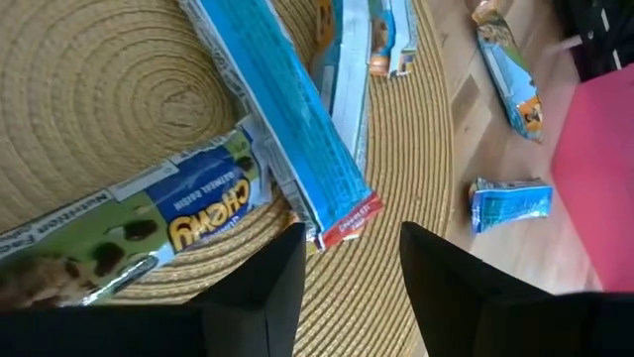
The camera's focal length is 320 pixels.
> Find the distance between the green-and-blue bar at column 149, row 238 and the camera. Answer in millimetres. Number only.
104
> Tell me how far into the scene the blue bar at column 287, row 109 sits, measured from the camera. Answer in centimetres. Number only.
12.8
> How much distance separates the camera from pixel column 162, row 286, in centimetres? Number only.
11.8
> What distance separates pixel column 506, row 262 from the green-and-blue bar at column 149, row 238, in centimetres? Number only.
28.0
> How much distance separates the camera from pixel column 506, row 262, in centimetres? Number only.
27.5
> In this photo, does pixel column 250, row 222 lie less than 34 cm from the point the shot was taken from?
yes
